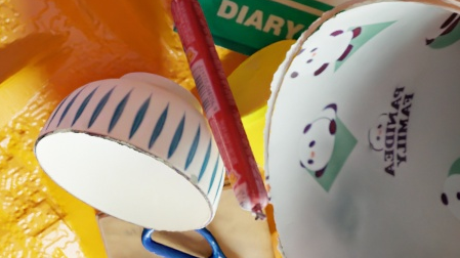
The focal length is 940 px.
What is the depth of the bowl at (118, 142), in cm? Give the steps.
Edge pixels: (34, 152), (219, 152)
Real size ≈ 11.3 cm
Size in the image = 219 − 34 = 185 px
Distance = focal length × real size ÷ size in the image = 940 × 11.3 ÷ 185 = 57.4 cm
